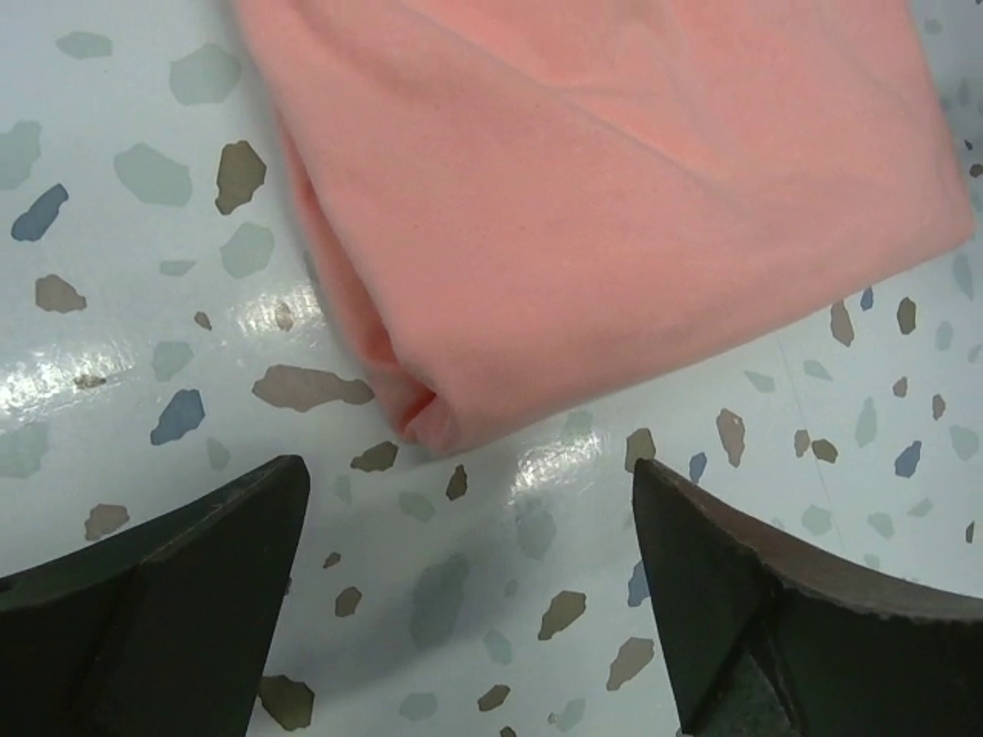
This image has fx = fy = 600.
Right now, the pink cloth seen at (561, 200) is 7 centimeters from the gripper tips.
